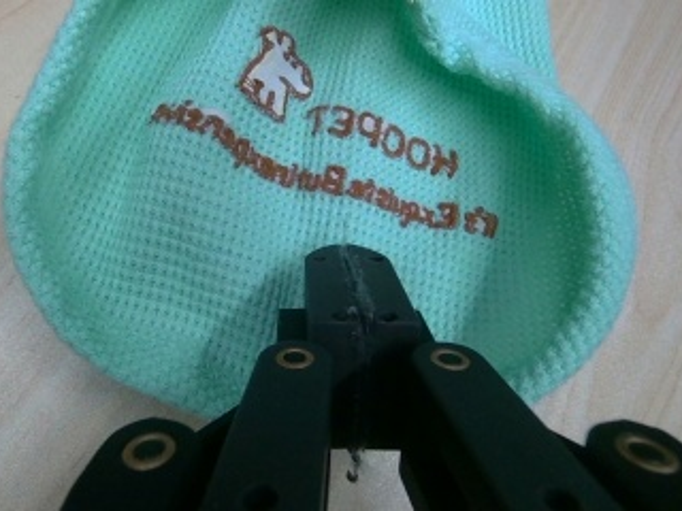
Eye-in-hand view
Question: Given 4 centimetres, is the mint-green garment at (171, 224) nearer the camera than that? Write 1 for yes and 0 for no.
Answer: 0

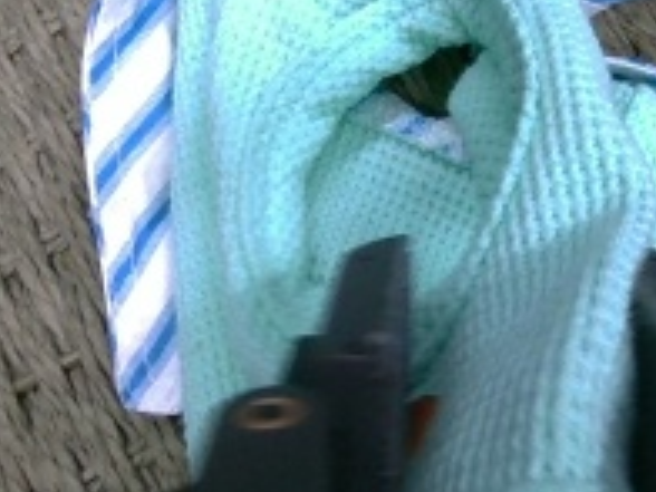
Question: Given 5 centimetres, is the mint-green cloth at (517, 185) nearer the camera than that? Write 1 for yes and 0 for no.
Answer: 0

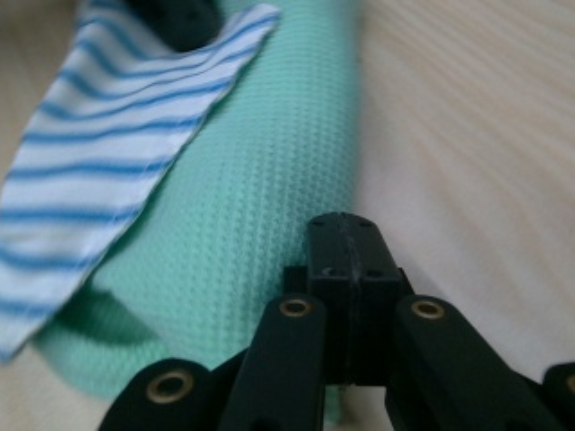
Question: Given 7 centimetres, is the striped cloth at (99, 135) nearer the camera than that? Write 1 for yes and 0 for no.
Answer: 0

